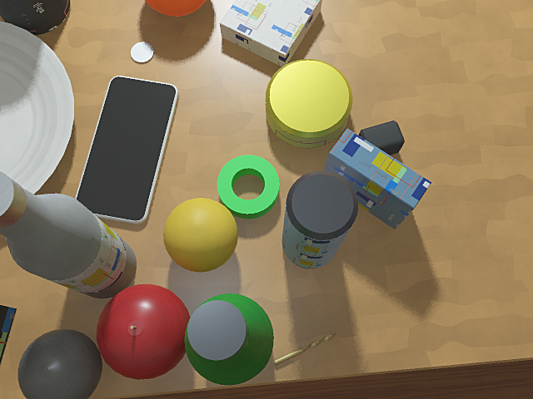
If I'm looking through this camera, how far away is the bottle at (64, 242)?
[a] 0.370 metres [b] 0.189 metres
a
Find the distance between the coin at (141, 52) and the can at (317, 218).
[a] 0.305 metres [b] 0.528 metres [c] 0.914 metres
a
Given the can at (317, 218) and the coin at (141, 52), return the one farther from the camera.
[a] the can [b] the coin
b
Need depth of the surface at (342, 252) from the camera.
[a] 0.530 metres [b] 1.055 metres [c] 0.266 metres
a
